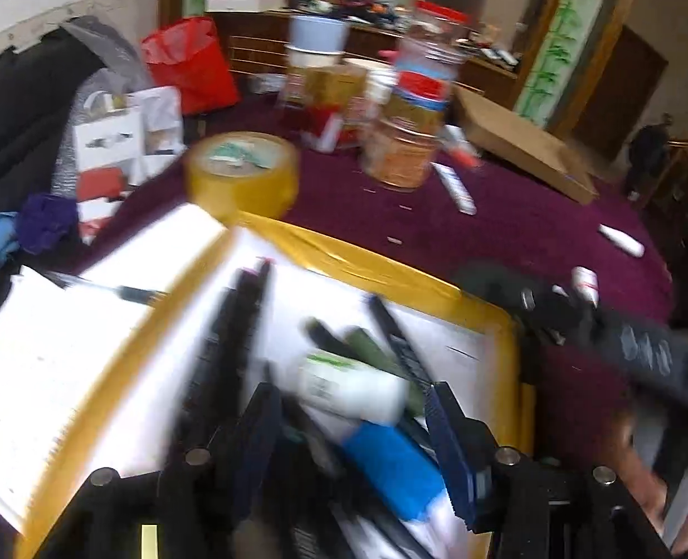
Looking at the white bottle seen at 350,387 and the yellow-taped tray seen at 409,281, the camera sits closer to the white bottle.
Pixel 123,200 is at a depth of 29.6cm.
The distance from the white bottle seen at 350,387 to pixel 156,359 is 12.8cm.
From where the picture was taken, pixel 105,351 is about 19.6cm away.
